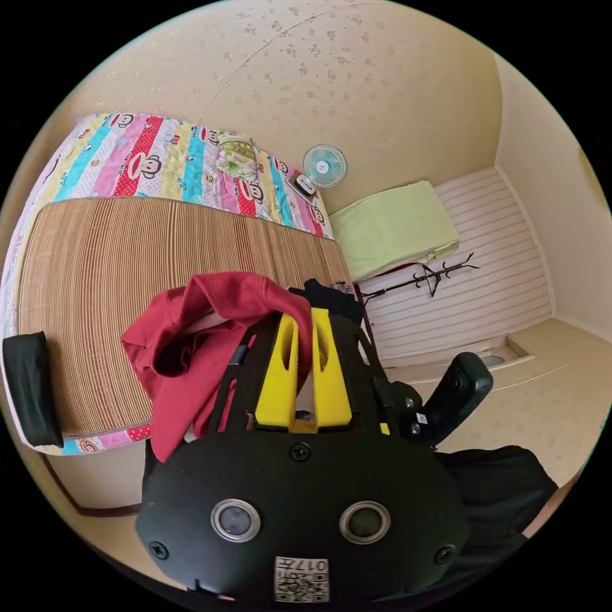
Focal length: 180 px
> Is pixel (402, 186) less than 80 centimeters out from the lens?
No
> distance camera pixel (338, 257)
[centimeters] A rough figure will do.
Approx. 142 centimeters
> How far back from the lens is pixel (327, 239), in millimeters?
Approx. 1372 millimeters
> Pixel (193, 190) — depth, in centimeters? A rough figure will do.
Approx. 61 centimeters
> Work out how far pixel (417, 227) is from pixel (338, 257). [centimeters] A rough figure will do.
Approx. 126 centimeters
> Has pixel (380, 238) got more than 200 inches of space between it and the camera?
No
